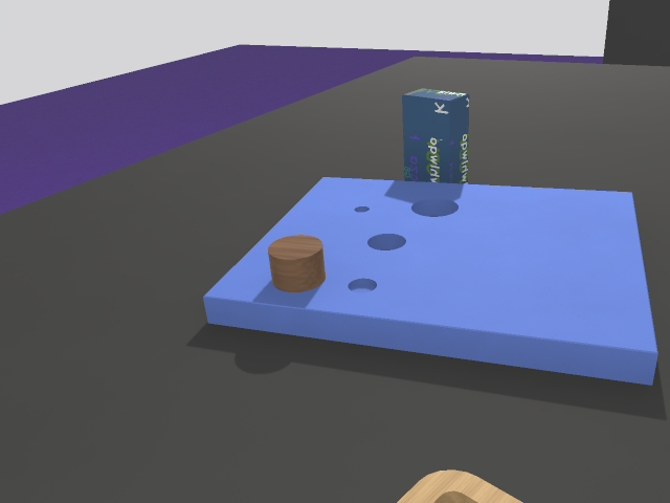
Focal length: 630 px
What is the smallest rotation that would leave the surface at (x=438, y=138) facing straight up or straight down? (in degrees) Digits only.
90

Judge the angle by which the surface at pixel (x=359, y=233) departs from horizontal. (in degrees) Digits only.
0

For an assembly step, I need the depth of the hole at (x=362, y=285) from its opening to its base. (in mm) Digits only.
3

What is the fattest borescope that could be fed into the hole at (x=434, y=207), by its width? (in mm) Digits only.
29

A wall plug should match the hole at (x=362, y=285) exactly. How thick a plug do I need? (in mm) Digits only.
14

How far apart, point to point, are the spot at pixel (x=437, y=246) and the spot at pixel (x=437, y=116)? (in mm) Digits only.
120

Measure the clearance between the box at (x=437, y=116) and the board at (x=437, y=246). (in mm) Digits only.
11

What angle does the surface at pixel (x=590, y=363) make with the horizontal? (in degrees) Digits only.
90

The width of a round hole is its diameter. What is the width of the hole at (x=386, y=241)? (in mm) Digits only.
22

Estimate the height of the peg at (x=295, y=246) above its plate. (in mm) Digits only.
18

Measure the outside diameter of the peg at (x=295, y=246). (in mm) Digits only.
27

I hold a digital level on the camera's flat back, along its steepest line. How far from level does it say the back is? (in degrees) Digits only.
64

